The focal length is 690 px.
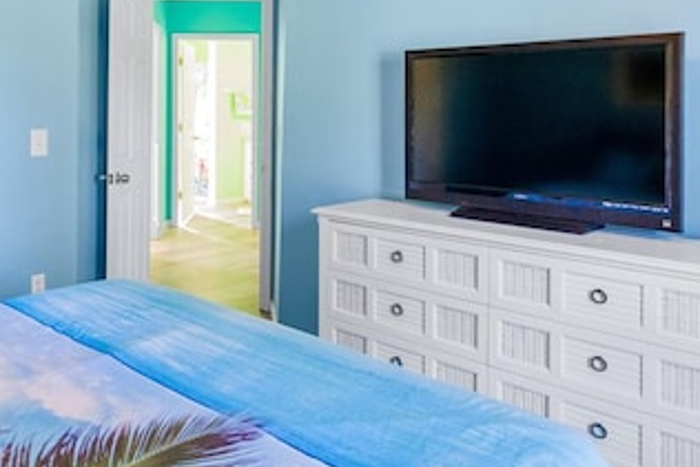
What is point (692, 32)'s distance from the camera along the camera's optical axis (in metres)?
2.73

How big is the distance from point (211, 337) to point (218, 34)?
18.8 ft

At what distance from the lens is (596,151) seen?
271 cm

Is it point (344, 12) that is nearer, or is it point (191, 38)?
point (344, 12)

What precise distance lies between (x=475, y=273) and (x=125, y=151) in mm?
1900

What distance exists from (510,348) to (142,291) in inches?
52.6

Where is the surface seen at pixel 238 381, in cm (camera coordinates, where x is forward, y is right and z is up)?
(142, -23, -30)

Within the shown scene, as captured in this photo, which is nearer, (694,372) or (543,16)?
(694,372)

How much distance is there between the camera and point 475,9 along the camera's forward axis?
3140 mm

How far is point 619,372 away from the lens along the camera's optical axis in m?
2.46

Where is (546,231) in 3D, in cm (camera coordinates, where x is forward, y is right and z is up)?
(269, 68, 2)

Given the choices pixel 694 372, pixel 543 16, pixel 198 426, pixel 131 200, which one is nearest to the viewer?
pixel 198 426

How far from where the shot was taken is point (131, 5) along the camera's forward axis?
346 cm

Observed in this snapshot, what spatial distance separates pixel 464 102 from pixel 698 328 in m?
1.19

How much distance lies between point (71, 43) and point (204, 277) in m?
2.52

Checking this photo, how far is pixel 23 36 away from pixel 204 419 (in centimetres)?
233

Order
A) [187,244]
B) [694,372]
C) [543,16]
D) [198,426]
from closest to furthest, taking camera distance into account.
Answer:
[198,426]
[694,372]
[543,16]
[187,244]

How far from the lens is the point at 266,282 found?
14.4 feet

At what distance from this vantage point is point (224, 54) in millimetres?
8888

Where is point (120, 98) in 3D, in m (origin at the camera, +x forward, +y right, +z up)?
(3.42, -1.19, 0.70)

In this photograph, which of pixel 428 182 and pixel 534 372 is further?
pixel 428 182

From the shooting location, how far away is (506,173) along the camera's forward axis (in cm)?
294

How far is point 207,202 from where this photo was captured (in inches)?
344
